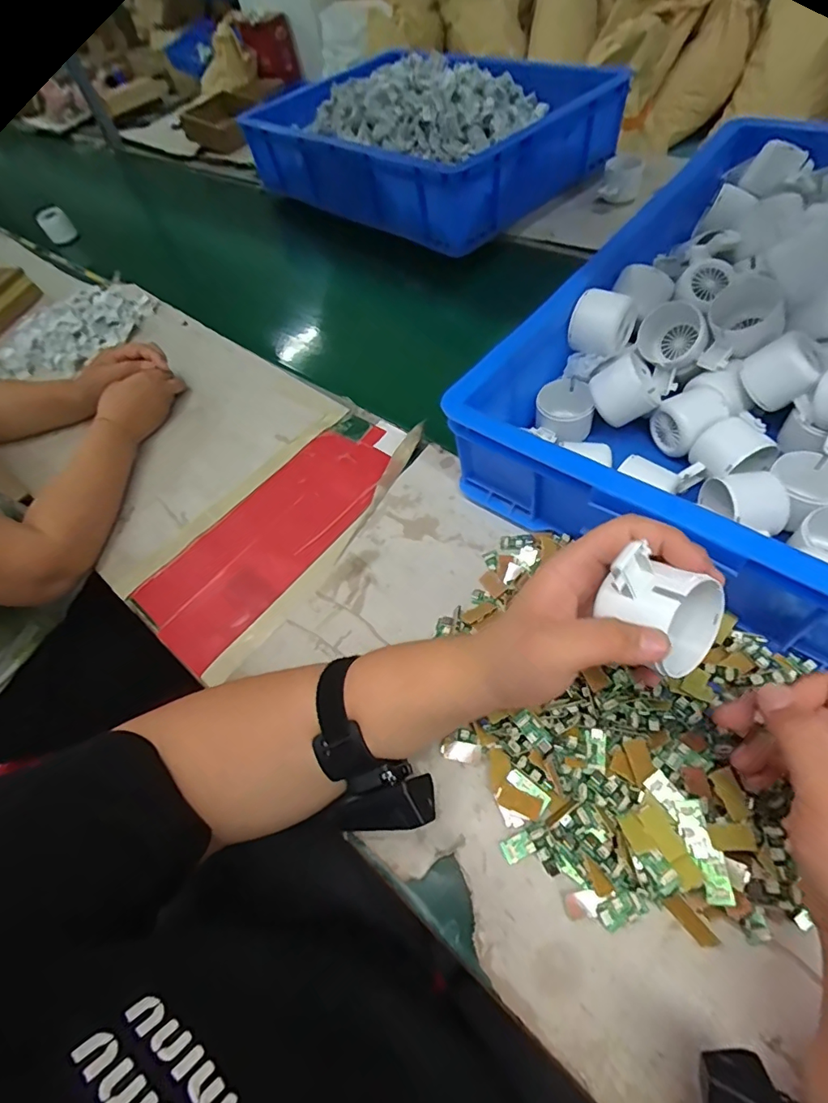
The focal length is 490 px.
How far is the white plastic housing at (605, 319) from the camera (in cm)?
48.9
